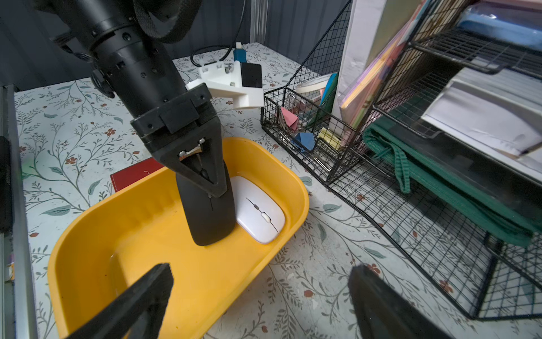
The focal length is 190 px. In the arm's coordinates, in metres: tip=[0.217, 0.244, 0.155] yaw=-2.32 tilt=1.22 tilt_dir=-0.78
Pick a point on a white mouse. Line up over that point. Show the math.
White mouse: pixel (258, 213)
Where the gripper would land: (251, 319)
Offset right in the picture ≈ 0.003 m
Offset up in the picture ≈ 0.101 m
Picture right, in the arm's axes = (cos(yaw), sin(yaw)) = (cos(-2.32), sin(-2.32)) = (-0.681, -0.732)
Picture up, in the arm's axes = (-sin(yaw), cos(yaw)) = (0.732, -0.681)
Move = offset right * picture right + offset up * picture up = 0.003 * (-0.681, -0.732) + 0.101 * (0.732, -0.681) = (0.072, -0.071) m
Target = tip + move = (0.217, 0.244) + (0.072, -0.071) = (0.289, 0.173) m
Distance to move = sqrt(0.072^2 + (-0.071)^2) = 0.101 m
Lined up to begin with (within 0.02 m)? 0.101 >= 0.02, so no
